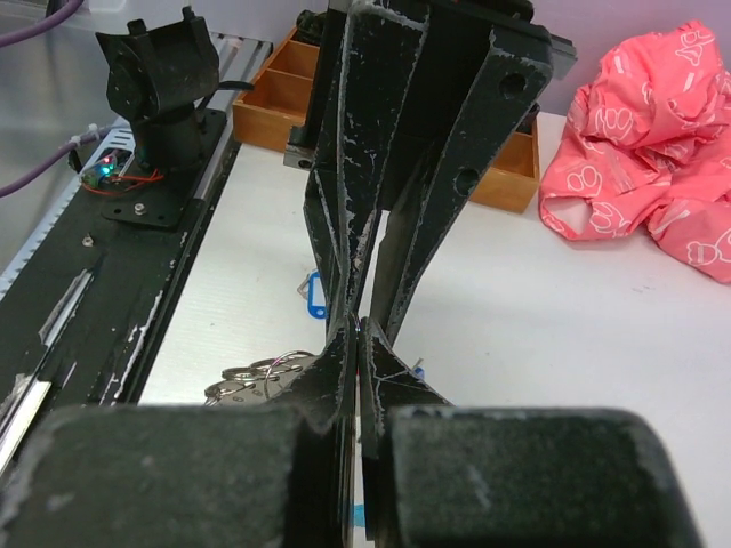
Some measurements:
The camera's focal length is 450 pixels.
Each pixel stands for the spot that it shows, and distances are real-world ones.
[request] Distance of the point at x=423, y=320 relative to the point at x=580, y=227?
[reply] 9.0 inches
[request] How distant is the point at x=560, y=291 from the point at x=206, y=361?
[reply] 13.3 inches
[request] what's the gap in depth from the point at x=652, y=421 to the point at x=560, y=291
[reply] 3.0 inches
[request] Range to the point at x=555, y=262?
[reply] 18.5 inches
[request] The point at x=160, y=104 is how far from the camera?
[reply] 14.5 inches
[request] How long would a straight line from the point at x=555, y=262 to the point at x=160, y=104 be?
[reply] 16.0 inches
